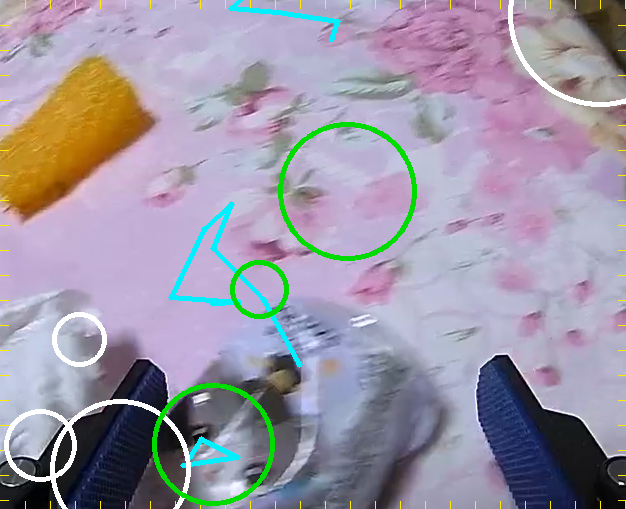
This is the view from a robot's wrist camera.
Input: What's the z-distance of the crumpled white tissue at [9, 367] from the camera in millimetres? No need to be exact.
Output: 123 millimetres
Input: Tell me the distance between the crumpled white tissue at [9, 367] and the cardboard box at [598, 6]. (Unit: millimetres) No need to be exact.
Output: 1170 millimetres
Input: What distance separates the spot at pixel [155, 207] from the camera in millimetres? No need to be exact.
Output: 198 millimetres
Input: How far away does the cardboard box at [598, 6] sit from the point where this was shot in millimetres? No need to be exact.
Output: 903 millimetres
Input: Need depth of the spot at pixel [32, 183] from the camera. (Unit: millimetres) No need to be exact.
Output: 206 millimetres
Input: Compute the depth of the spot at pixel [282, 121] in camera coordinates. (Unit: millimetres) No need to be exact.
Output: 204 millimetres
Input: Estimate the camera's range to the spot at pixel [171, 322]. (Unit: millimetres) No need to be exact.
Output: 167 millimetres
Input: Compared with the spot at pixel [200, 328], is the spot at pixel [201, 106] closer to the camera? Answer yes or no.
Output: No
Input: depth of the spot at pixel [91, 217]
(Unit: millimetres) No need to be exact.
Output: 204 millimetres
